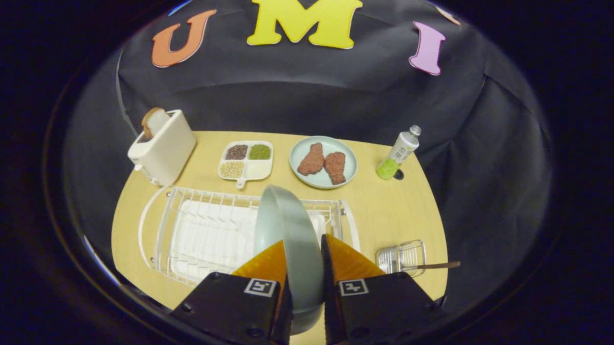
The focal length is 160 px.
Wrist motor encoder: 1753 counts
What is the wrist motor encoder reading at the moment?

The wrist motor encoder reads 1753 counts.

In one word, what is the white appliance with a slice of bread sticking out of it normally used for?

Toasting

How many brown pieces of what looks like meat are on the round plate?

Two pieces

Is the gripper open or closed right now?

The gripper is closed on a pale bowl or plate.

what is distance of the rack located at [204, 230] to the camera
[mm] A rough figure will do. Use a full sentence.

Seen from the camera, the rack located at [204, 230] lies at a depth of 333 mm.

Less than 200 mm between the lens and point [429, 243]?

Nope.

Work out which of point [284, 181] and point [330, 226] is closer to the camera. Use a full sentence.

Comparing point [284, 181] and point [330, 226], the smaller distance from the camera belongs to point [330, 226].

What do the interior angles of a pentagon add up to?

The interior angles of a pentagon add up to 540 degrees.

